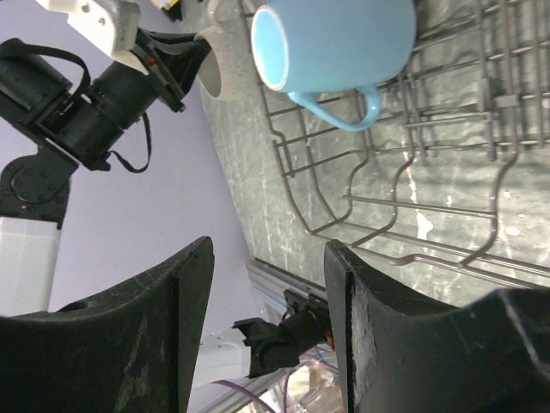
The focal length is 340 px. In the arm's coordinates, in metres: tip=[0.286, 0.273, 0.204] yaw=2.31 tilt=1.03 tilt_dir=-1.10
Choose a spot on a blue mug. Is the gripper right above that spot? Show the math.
Blue mug: at (314, 46)
Where the gripper would land: (514, 140)
Error right in the image ≈ -0.101 m
Error up in the image ≈ 0.051 m
Image right, in the arm's axes = (cos(yaw), sin(yaw)) = (cos(2.31), sin(2.31)) = (-0.674, 0.739)
Image up, in the arm's axes = (-sin(yaw), cos(yaw)) = (-0.739, -0.674)
Move = error right × image right + error up × image up = -0.101 × (-0.674, 0.739) + 0.051 × (-0.739, -0.674) = (0.030, -0.109) m
Goal = tip + move = (0.286, 0.273) + (0.030, -0.109) = (0.316, 0.164) m
Length of the move = √(0.030² + (-0.109)²) = 0.113 m
Lined up (within 0.02 m)? 0.113 ≥ 0.02, so no
